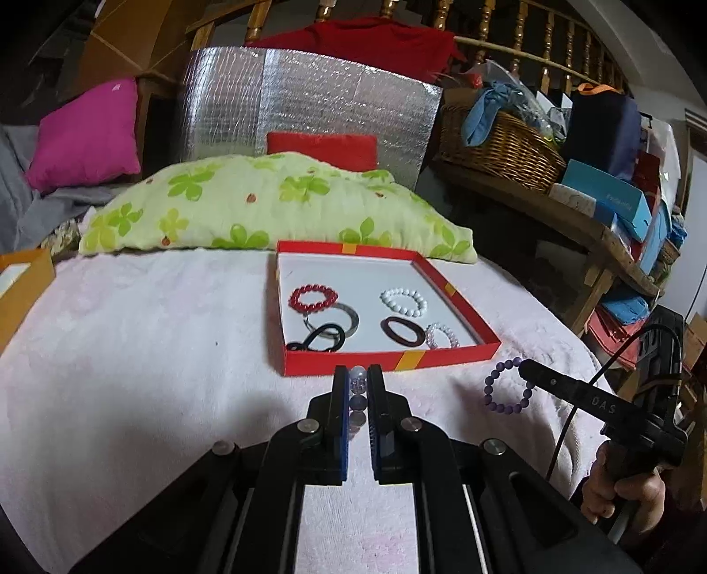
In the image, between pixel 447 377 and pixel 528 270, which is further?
pixel 528 270

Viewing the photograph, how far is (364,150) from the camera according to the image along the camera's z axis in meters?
0.913

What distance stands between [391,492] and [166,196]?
0.545 meters

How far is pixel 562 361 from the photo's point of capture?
0.352m

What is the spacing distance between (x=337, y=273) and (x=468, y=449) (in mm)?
369

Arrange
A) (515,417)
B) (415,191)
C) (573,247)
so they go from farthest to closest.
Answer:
(415,191) → (573,247) → (515,417)

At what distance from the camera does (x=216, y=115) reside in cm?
73.4

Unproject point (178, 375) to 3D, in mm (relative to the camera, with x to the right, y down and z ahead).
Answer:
(-163, 68, 208)

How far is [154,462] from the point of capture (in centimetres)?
13.4

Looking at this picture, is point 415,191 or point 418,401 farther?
point 415,191

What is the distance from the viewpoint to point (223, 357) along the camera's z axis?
0.793ft

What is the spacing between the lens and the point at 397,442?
7.5cm

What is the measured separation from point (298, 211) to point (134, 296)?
1.019ft

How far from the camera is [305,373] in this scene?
0.801 feet

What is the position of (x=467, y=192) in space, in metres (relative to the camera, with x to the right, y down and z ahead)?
(0.534, -0.518, 1.117)

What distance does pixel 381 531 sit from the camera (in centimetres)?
13.9

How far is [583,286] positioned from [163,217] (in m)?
1.013
